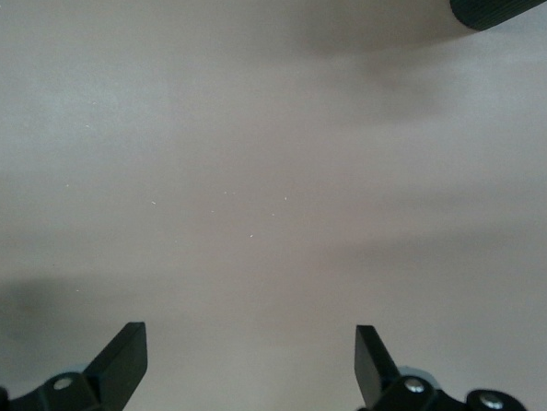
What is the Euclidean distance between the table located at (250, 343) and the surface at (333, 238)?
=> Approx. 226mm
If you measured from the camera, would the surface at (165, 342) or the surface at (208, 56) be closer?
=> The surface at (208, 56)
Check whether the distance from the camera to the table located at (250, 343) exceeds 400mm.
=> Yes
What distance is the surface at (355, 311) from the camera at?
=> Approx. 581mm
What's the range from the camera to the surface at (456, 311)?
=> Approx. 581mm
